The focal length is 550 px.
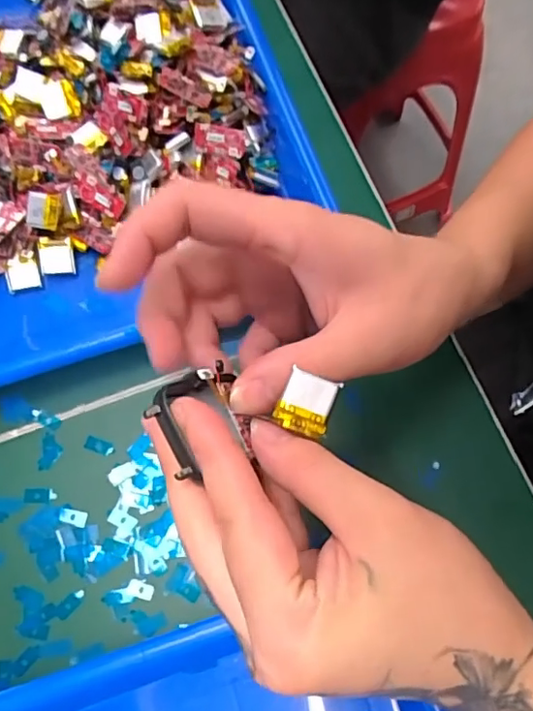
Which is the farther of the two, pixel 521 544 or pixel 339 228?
pixel 521 544

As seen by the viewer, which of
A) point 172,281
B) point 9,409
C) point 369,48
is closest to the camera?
point 172,281

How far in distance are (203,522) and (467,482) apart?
0.611ft

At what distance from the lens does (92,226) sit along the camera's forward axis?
347 millimetres

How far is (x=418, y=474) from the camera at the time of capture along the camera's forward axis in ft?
1.014

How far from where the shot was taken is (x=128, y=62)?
0.367 m

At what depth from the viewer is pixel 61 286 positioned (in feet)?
1.153

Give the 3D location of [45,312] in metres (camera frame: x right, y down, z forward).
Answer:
(-0.131, -0.020, 0.345)

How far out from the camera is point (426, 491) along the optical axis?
0.306 metres

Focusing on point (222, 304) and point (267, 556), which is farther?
point (222, 304)

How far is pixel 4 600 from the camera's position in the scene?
284 mm

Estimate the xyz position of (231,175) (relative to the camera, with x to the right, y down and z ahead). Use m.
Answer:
(-0.020, -0.101, 0.351)

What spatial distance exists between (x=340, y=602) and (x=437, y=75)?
0.897 metres

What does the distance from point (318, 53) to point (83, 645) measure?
68.0 centimetres

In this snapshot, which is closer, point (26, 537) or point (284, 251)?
point (284, 251)

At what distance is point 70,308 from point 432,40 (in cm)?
71.1

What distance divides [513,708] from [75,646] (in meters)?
0.215

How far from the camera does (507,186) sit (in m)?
0.318

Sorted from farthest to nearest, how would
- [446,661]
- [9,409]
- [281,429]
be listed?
[9,409], [281,429], [446,661]

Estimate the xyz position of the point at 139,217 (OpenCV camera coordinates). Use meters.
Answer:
(-0.044, -0.045, 0.205)

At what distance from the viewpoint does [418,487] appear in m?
0.307

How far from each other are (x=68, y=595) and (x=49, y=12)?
380 mm

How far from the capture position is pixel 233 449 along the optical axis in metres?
0.168
